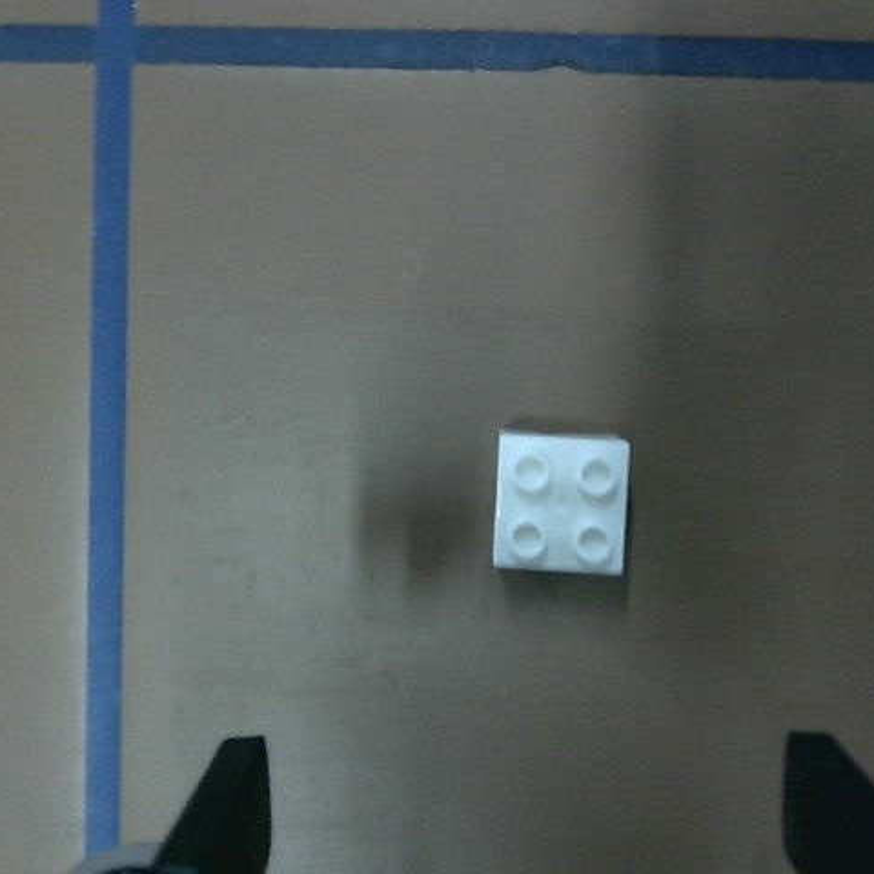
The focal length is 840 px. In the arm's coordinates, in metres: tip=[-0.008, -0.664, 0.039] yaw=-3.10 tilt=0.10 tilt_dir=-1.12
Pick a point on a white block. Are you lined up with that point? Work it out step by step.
White block: at (559, 519)
Where the gripper would land: (523, 650)
Offset right in the picture ≈ 0.009 m
Offset up in the picture ≈ 0.037 m
Picture right, in the arm's axes = (cos(yaw), sin(yaw)) = (cos(-3.10), sin(-3.10)) = (-0.999, -0.042)
Picture up, in the arm's axes = (-sin(yaw), cos(yaw)) = (0.042, -0.999)
Move = offset right × picture right + offset up × picture up = 0.009 × (-0.999, -0.042) + 0.037 × (0.042, -0.999) = (-0.007, -0.037) m
Target = tip + move = (-0.008, -0.664) + (-0.007, -0.037) = (-0.015, -0.701) m
Length of the move = √((-0.007)² + (-0.037)²) = 0.038 m
Lined up (within 0.02 m)? 0.038 ≥ 0.02, so no
